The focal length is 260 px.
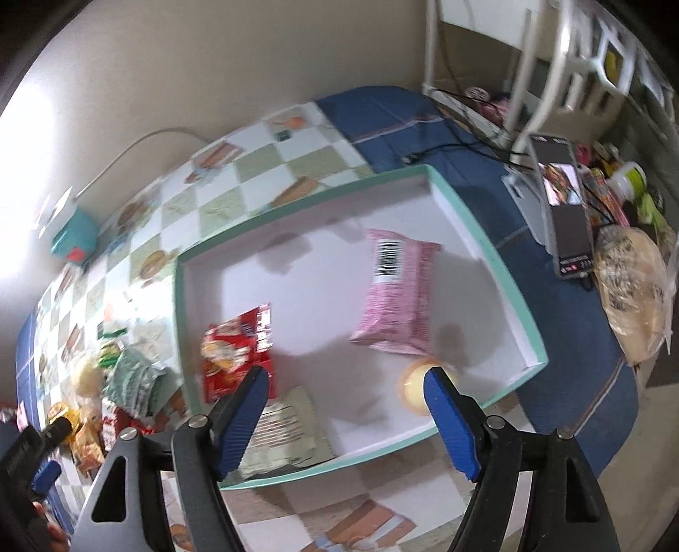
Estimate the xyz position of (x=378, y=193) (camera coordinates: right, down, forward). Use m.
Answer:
(0.036, -0.113, 0.262)

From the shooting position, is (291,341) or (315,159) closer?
(291,341)

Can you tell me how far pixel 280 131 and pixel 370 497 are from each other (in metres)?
0.469

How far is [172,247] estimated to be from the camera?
28.2 centimetres

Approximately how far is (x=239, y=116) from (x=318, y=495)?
0.534 meters

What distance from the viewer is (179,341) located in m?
0.205

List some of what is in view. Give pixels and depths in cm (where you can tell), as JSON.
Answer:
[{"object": "stand", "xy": [527, 205], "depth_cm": 25.2}, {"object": "bagged flatbread", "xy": [632, 289]}, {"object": "white chair", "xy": [594, 64]}, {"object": "red packet", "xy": [238, 348], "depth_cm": 18.3}, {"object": "pale packet", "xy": [289, 433], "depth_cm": 17.9}, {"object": "pink packet", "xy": [395, 293], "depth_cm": 18.9}]

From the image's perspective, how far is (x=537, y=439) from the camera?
5.5 cm

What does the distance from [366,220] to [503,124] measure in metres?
0.308

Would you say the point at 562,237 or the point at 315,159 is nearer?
the point at 562,237

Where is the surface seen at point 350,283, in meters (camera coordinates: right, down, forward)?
(0.006, -0.014, 0.237)

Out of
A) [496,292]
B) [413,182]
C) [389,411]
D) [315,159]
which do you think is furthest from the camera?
[315,159]

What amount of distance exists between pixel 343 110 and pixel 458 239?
0.297m

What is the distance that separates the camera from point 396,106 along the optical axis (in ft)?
1.129

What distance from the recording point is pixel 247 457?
0.564 ft

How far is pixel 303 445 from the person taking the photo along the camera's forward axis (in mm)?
179

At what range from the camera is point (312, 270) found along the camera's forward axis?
0.246 meters

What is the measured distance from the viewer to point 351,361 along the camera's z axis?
0.212 metres
